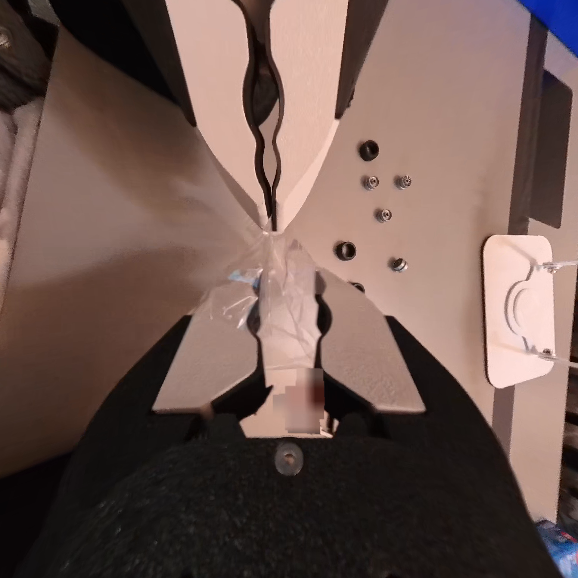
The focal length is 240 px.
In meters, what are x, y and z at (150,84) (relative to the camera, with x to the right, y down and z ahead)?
(-0.117, -0.173, 0.205)

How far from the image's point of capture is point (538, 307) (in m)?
0.387

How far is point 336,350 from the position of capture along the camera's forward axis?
7.9 cm

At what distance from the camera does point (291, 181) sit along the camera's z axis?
0.111m

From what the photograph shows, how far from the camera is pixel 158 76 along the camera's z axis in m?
0.202

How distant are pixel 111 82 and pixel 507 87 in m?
0.534

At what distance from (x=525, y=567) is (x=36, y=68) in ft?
1.100

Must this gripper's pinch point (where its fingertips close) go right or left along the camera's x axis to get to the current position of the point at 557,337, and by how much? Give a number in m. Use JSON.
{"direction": "right", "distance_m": 0.467}

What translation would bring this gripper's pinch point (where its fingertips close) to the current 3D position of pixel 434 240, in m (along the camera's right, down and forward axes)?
(0.195, -0.056, 0.180)

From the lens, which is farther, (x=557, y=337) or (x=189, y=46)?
(x=557, y=337)

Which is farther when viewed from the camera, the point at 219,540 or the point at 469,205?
the point at 469,205

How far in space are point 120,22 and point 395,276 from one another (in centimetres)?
34.3

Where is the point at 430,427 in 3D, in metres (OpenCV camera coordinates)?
(0.034, 0.034, 0.059)

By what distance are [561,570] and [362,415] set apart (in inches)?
23.39

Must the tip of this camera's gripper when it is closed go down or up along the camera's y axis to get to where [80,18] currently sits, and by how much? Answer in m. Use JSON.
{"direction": "up", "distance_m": 0.195}

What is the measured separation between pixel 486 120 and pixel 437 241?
20.9 cm

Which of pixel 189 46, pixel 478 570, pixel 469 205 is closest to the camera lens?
pixel 478 570

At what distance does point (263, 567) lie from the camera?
0.037 m

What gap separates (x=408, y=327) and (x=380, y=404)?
0.907 ft

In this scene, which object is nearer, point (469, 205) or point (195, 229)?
point (195, 229)

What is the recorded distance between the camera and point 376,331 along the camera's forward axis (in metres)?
0.087

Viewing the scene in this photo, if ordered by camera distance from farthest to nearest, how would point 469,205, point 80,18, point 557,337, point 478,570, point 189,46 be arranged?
1. point 557,337
2. point 469,205
3. point 80,18
4. point 189,46
5. point 478,570

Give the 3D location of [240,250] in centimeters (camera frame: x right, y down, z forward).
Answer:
(-4.7, -3.8, 23.7)

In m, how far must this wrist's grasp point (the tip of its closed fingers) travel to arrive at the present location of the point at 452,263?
0.298

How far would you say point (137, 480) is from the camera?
0.047m

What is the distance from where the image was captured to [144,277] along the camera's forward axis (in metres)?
0.209

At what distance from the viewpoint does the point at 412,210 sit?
12.24 inches
